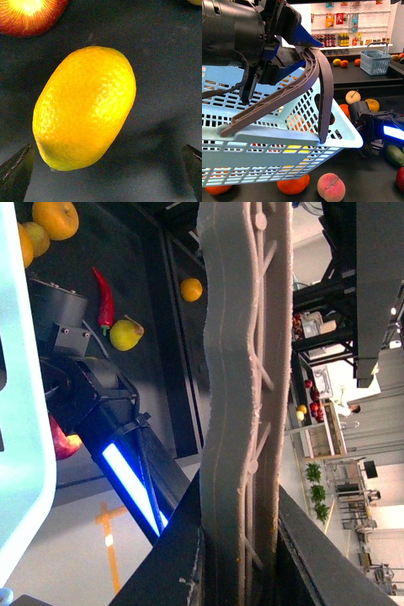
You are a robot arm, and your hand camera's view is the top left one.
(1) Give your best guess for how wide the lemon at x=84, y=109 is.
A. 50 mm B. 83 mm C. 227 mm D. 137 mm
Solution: A
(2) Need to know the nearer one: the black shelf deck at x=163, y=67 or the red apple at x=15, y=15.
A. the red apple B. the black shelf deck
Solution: A
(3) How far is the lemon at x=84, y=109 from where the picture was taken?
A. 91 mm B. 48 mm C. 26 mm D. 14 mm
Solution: A
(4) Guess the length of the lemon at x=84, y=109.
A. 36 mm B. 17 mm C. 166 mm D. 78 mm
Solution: D
